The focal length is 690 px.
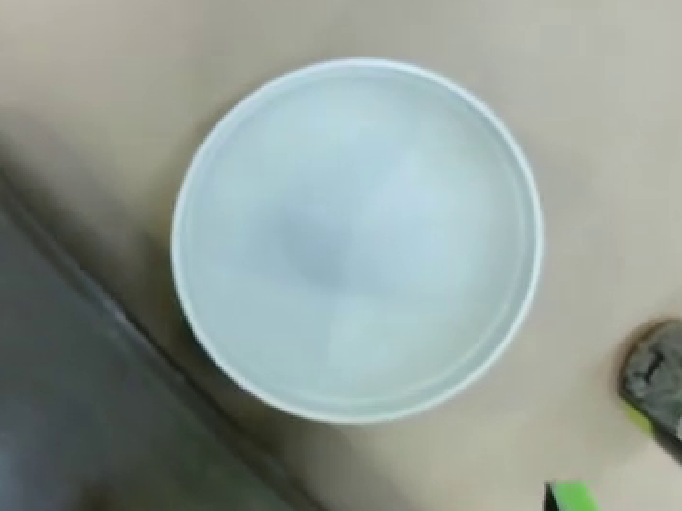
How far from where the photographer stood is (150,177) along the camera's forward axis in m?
0.240

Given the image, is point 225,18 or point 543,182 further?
point 543,182

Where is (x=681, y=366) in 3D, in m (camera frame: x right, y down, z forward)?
(0.127, 0.042, 0.237)

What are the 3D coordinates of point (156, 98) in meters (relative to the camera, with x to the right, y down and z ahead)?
(-0.065, -0.055, 0.235)

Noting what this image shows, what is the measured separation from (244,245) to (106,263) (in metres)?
0.052

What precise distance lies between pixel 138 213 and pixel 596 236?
17.5 centimetres

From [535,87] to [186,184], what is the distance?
0.444 feet

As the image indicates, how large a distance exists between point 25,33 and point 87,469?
170 millimetres

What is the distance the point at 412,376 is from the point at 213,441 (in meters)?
0.085

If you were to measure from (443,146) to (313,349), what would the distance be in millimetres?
87

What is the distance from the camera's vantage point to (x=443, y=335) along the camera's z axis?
0.781ft

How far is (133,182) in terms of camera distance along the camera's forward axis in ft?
0.787

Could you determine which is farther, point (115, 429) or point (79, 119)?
point (115, 429)

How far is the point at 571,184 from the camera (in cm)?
25.7

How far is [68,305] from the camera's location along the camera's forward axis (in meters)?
0.244

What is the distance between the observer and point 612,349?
273mm

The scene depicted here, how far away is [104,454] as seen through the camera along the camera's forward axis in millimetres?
257

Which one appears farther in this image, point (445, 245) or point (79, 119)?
point (445, 245)

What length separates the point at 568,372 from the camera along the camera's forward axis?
10.75 inches

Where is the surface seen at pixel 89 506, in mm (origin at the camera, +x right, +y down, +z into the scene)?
(-103, 104, 261)

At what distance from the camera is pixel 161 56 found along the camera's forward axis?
232mm
